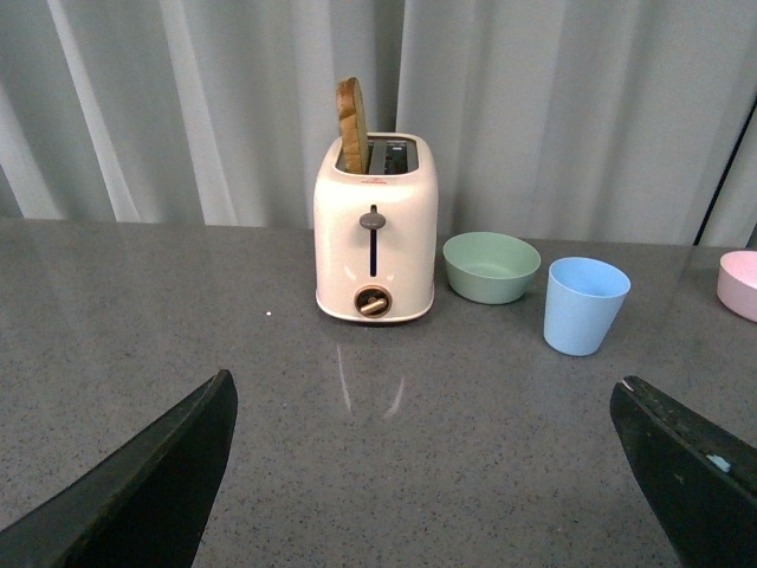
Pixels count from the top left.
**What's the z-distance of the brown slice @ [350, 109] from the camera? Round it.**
It's roughly 0.49 meters from the lens.

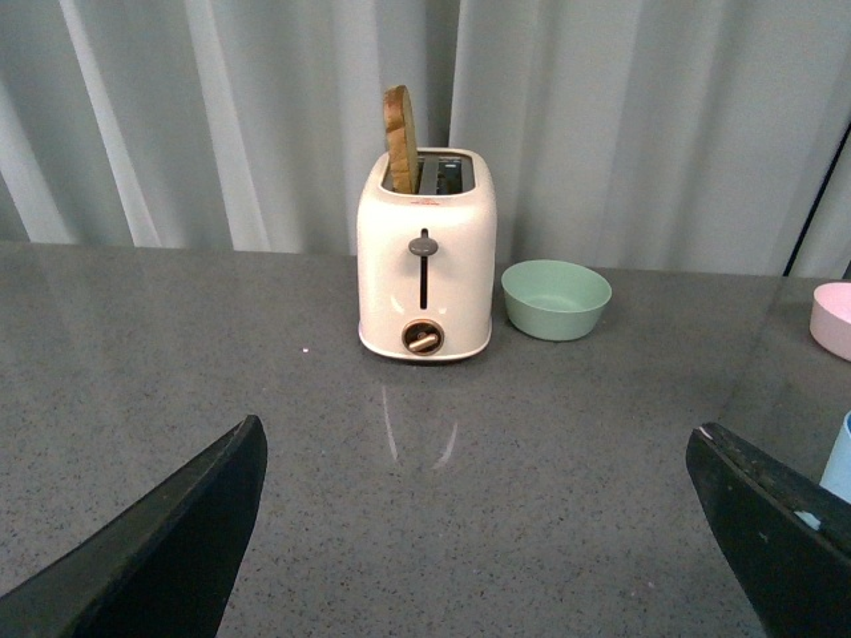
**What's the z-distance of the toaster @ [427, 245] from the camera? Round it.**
It's roughly 0.44 meters from the lens.

